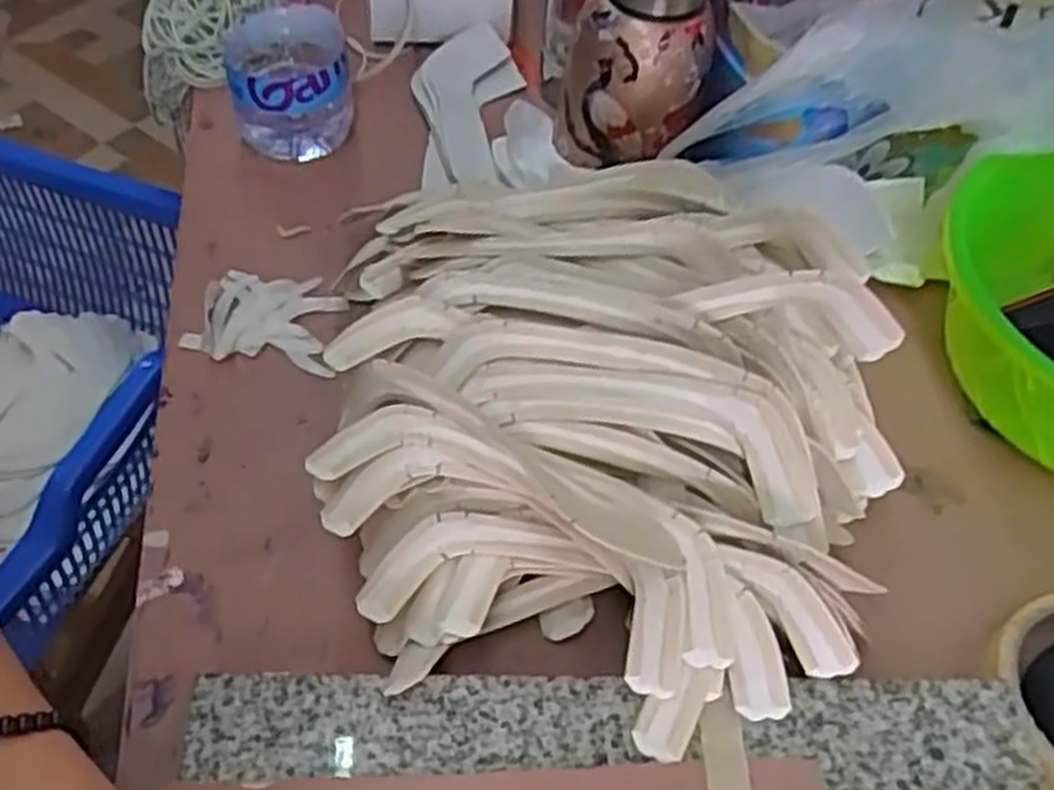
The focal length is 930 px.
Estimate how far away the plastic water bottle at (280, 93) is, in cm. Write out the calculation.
Edge pixels: (289, 4), (290, 163)
True size ~ 9.4 cm
Size in pixels = sqrt((290 - 289)**2 + (163 - 4)**2) = 159 px
Distance from the camera = focal length * true size / size in pixels = 930 * 9.4 / 159 = 55.0 cm
